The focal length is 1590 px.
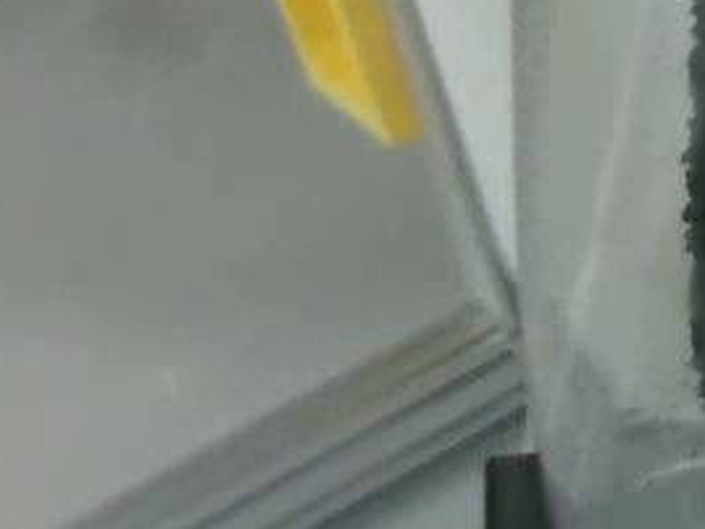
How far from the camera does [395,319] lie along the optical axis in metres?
1.153

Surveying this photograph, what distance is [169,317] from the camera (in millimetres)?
1240

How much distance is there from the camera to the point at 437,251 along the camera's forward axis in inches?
47.35

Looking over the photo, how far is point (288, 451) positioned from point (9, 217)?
0.539m

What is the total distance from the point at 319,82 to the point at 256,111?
0.372 metres

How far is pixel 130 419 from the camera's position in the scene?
1.152 m

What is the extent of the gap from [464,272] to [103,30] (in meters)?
0.760

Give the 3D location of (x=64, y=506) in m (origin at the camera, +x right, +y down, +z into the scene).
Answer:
(-0.191, 0.162, 1.095)

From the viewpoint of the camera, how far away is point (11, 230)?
141.3 cm

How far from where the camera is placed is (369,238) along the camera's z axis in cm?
124.7

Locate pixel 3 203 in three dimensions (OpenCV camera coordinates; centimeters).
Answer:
(-30.7, -5.4, 145.4)

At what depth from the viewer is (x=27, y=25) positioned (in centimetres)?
176.0

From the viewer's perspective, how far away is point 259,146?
1412 millimetres

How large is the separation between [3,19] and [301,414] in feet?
3.044

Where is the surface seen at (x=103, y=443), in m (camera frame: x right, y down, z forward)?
(-0.172, 0.125, 1.138)

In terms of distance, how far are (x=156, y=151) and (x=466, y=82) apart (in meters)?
0.722

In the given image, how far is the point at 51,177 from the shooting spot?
57.95 inches
